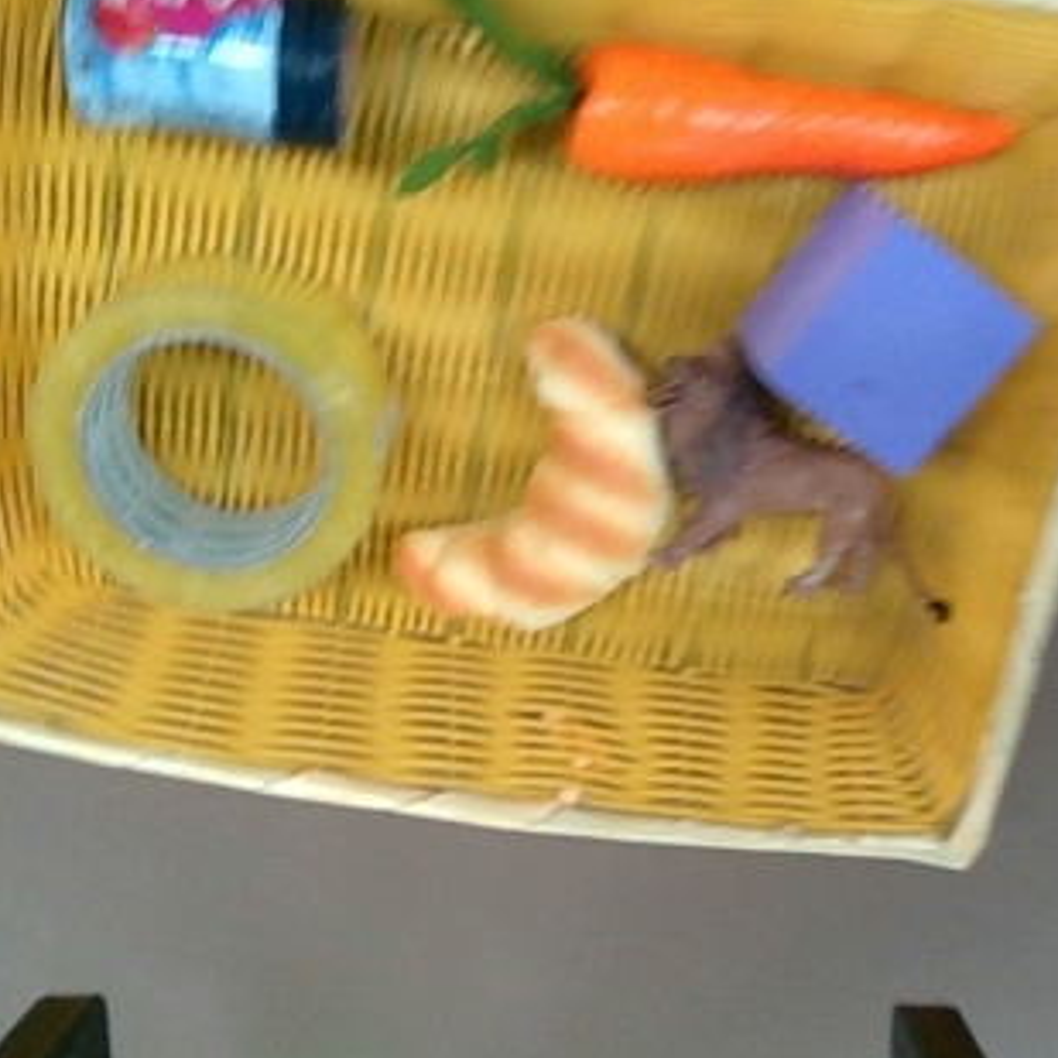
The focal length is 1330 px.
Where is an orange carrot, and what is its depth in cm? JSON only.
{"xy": [655, 111], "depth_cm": 39.7}
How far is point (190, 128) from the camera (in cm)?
39.0
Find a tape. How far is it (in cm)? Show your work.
Position in the image: (186, 549)
Edge pixels: (33, 434), (381, 460)
Size in pixels = √((381 - 33)² + (460 - 434)²) = 349 px
Real size ≈ 11.0 cm
Depth = focal length · real size / size in pixels = 1330 · 11.0 / 349 = 41.9 cm
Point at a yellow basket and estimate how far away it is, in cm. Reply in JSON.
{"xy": [710, 710], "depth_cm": 49.9}
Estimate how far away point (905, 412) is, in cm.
41.2
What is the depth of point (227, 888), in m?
0.55
